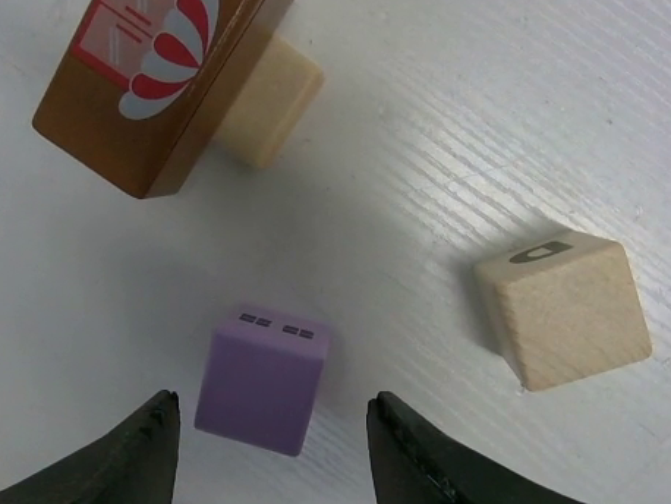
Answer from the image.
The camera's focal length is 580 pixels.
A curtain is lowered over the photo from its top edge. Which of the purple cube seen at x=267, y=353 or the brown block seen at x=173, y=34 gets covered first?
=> the brown block
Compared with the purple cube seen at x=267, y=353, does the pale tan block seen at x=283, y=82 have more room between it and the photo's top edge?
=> no
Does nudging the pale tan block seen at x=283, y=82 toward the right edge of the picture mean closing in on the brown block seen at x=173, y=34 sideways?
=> no
